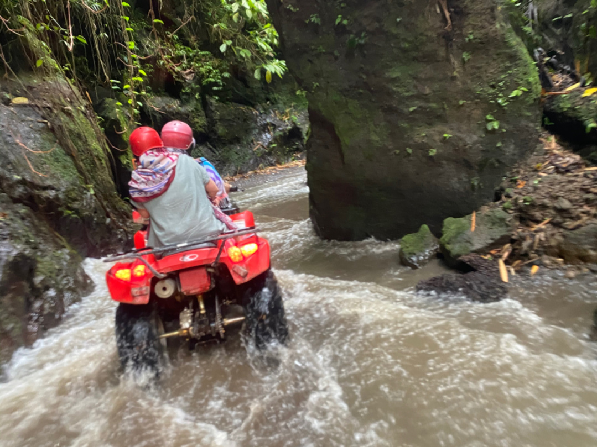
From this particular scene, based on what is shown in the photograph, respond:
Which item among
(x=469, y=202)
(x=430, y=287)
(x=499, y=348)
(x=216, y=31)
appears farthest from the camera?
(x=216, y=31)

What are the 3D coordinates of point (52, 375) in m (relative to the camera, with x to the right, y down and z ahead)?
(-1.81, 1.13, 2.77)

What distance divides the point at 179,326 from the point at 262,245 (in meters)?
0.88

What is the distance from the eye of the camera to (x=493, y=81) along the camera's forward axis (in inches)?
158

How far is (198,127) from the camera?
432 inches

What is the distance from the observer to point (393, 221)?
468 centimetres

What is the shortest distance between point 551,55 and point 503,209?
2.36 meters

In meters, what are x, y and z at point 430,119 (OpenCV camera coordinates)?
(1.50, -1.18, 4.27)

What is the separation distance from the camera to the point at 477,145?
162 inches

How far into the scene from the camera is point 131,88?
7.08 metres

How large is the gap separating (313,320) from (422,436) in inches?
56.8

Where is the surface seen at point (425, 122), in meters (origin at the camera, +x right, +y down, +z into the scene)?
(1.46, -1.15, 4.30)

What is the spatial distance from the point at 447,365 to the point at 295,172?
367 inches

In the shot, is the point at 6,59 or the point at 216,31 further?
the point at 216,31

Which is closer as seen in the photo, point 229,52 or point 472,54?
point 472,54

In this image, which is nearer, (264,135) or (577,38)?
(577,38)

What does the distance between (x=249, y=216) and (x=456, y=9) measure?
10.3 ft

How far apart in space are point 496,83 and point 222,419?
4.10 m

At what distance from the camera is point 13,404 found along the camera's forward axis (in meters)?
2.46

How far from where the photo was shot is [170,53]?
10213 mm

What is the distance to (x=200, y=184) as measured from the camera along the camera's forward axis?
104 inches

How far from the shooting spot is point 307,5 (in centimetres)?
456

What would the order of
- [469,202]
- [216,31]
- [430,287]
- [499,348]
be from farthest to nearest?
1. [216,31]
2. [469,202]
3. [430,287]
4. [499,348]
